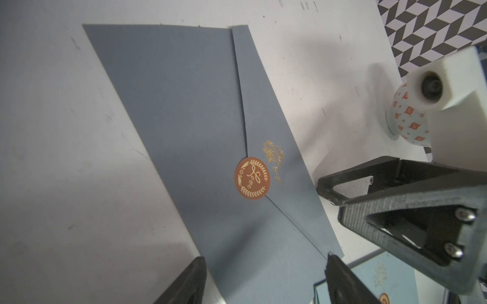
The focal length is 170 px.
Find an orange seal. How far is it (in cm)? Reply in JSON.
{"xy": [252, 178], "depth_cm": 13.5}
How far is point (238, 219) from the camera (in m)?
0.123
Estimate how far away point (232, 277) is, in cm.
11.5
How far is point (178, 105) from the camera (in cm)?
11.3
